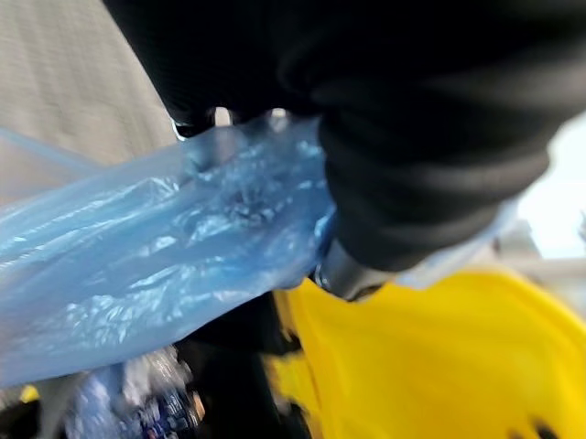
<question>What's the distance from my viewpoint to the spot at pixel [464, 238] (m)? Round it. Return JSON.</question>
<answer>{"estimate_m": 0.07}</answer>
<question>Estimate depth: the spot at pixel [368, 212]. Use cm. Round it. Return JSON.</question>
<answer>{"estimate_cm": 7}</answer>
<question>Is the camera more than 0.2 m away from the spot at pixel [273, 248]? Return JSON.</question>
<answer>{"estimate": false}</answer>
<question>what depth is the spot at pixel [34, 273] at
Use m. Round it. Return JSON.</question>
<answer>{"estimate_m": 0.14}</answer>
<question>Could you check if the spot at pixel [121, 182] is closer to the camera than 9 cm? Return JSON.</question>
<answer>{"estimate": false}</answer>
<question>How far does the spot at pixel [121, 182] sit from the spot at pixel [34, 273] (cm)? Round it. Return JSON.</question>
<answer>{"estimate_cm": 6}</answer>
